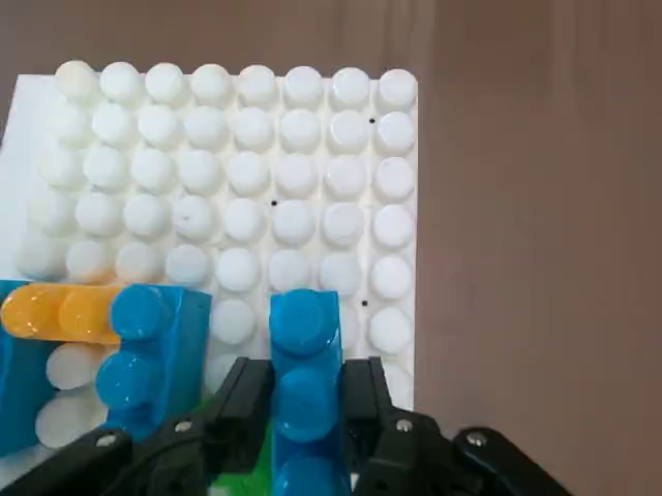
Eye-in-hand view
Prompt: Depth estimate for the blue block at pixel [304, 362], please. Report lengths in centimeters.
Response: ~13.7 cm

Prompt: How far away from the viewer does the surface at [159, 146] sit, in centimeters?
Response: ~26.4 cm

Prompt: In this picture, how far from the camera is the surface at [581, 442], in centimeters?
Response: ~25.3 cm

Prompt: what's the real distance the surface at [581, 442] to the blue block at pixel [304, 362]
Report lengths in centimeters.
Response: ~22.1 cm

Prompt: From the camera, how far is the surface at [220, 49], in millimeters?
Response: ~312 mm

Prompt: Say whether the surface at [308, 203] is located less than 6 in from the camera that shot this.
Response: no

